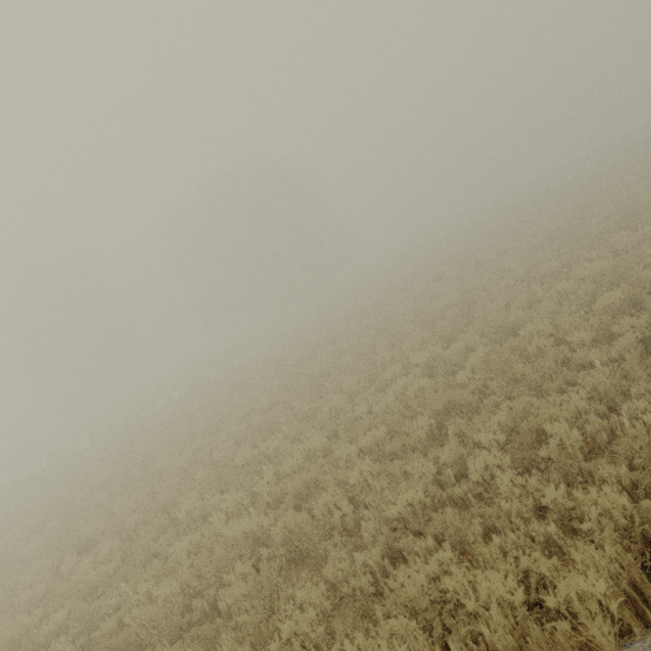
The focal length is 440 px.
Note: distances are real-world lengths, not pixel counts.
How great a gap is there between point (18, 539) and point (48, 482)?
6.54m

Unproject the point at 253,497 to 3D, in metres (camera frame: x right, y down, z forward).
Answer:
(-1.61, 3.69, 9.74)

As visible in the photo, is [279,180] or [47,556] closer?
[47,556]

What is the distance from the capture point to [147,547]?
9026 mm

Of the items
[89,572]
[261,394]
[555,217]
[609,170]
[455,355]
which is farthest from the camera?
[609,170]

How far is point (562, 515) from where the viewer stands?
5.56 metres

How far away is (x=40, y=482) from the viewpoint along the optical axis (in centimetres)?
2087

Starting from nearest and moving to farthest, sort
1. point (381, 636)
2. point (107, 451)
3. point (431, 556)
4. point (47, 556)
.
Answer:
point (381, 636) < point (431, 556) < point (47, 556) < point (107, 451)

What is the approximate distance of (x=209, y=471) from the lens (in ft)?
38.5

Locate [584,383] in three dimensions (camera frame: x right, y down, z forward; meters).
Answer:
(4.02, 0.88, 7.38)

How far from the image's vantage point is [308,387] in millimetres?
13719

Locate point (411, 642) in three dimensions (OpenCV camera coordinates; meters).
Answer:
(0.79, 3.00, 4.55)

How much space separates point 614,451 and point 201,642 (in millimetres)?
5880

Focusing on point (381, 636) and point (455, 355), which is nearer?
point (381, 636)

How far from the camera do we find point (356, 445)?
9204mm

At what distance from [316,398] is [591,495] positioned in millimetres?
9392

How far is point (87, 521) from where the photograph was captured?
527 inches

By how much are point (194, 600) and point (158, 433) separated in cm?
1376

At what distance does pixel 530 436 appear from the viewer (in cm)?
650

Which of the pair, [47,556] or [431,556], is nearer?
[431,556]
